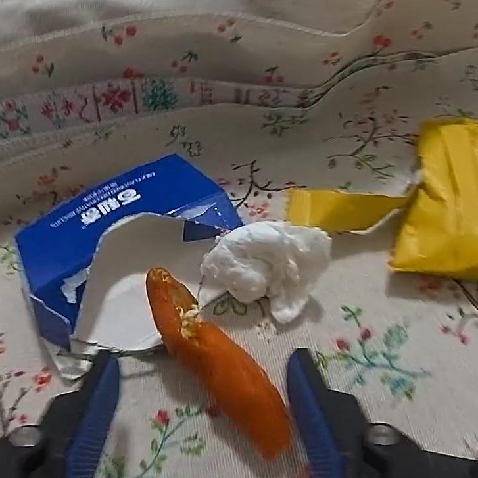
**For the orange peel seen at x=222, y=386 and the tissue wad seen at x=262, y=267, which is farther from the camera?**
tissue wad

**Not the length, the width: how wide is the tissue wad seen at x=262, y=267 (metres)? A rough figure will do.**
0.04

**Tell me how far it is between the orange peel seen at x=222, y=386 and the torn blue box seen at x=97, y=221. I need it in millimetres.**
86

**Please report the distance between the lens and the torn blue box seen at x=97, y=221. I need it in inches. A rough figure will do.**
7

